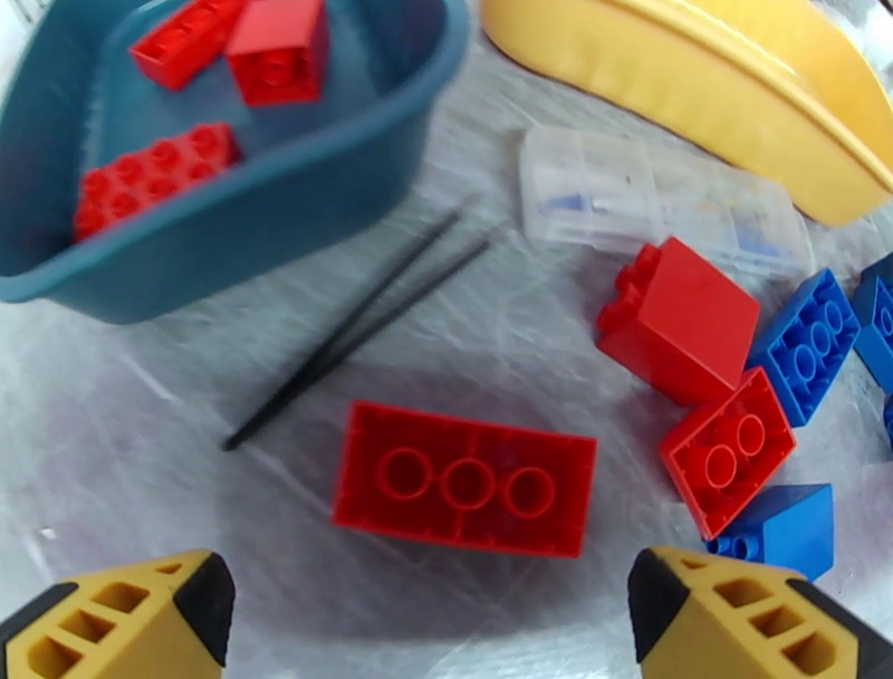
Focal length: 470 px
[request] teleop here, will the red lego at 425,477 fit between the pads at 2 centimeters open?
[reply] no
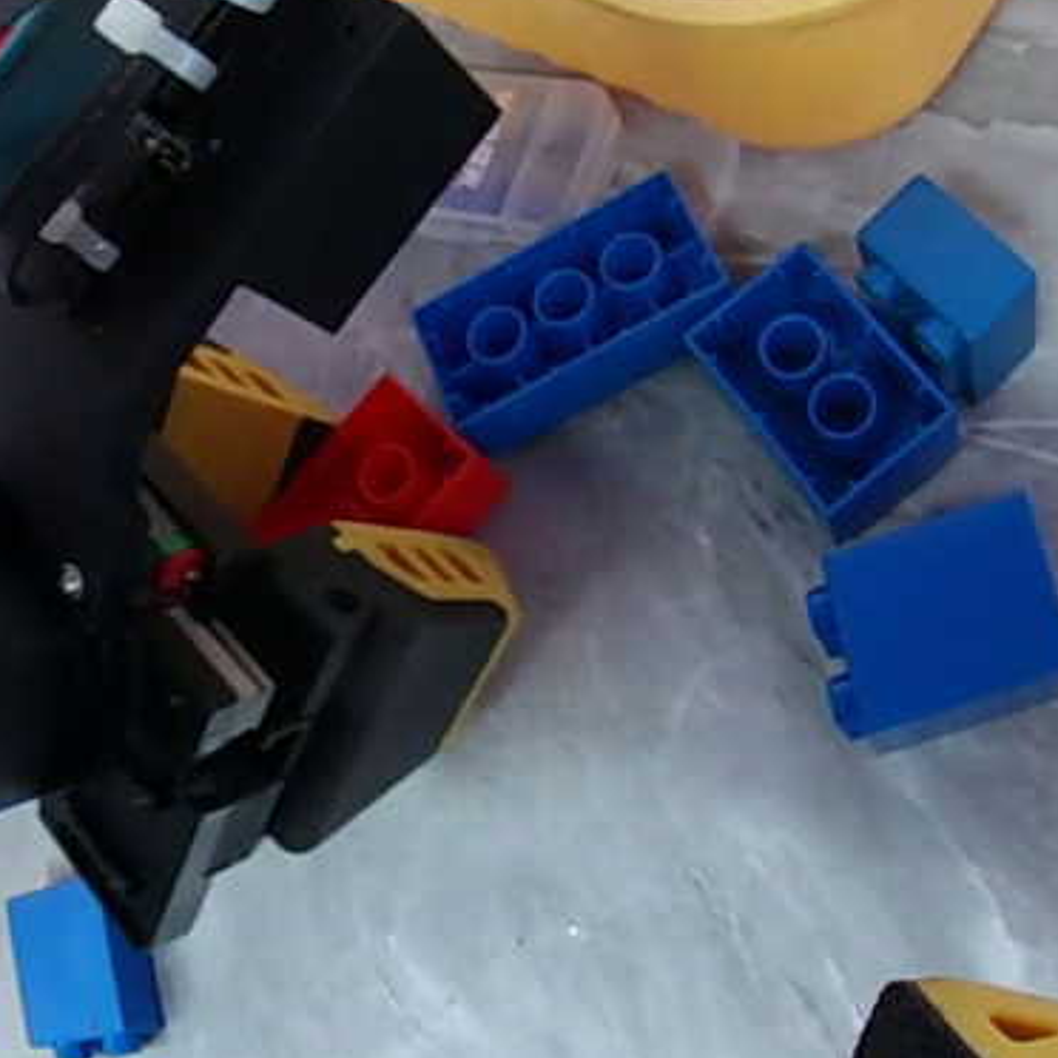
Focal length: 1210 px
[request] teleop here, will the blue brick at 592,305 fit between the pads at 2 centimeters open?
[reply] no
